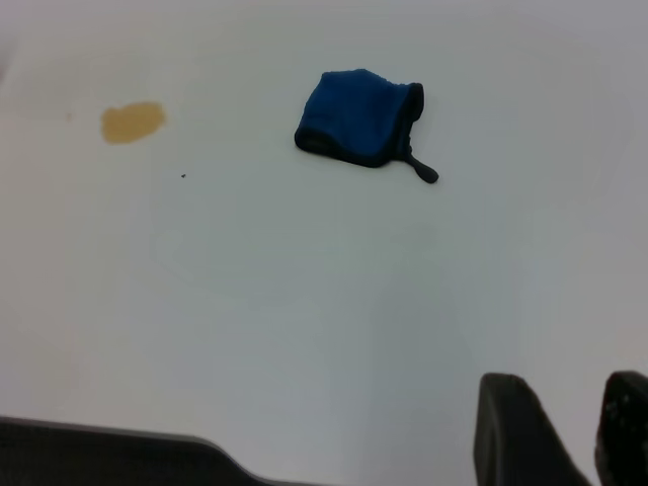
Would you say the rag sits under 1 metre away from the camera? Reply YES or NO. YES
